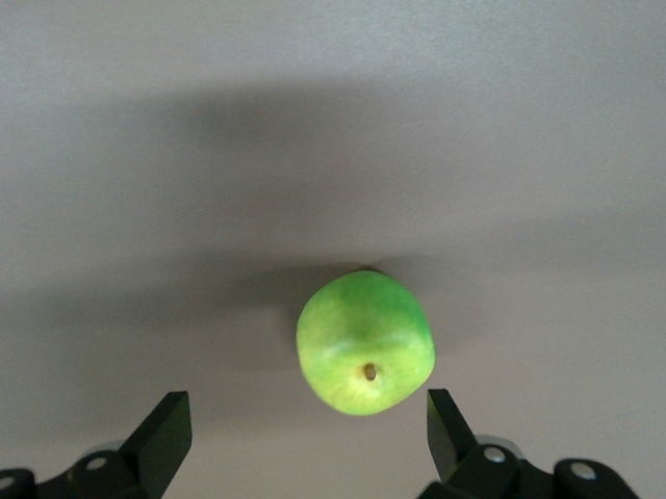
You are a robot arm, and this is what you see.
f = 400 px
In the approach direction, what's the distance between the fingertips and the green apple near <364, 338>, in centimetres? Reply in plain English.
Counting only the direction the gripper points, the green apple near <364, 338> is ahead of the jaw tips by 5.4 cm.

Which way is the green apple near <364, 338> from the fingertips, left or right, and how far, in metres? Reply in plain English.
The horizontal offset in the image from the tool tip to the green apple near <364, 338> is 0.027 m to the right.

